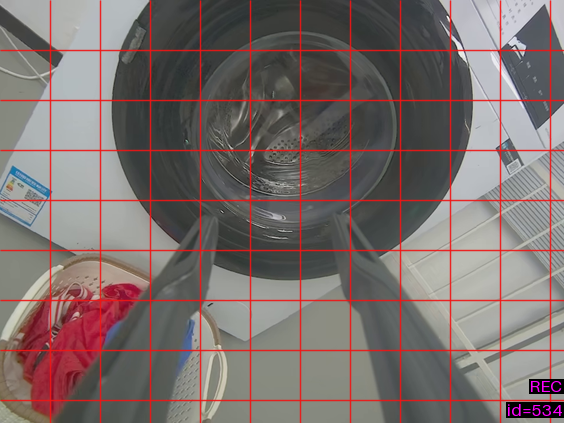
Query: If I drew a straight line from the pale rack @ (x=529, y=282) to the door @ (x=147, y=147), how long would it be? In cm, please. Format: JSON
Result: {"estimate_cm": 193.0}
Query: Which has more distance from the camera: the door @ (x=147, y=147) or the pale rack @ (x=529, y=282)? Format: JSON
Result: {"estimate": "pale rack"}
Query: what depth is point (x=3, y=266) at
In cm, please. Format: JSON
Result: {"estimate_cm": 48.5}
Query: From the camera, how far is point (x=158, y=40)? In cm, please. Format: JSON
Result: {"estimate_cm": 32.5}
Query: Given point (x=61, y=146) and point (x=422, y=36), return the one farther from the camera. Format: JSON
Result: {"estimate": "point (x=61, y=146)"}
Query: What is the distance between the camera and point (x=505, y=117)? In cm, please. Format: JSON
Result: {"estimate_cm": 41.2}
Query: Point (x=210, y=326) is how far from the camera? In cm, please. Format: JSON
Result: {"estimate_cm": 54.9}
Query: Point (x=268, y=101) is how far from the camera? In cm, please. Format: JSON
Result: {"estimate_cm": 43.1}
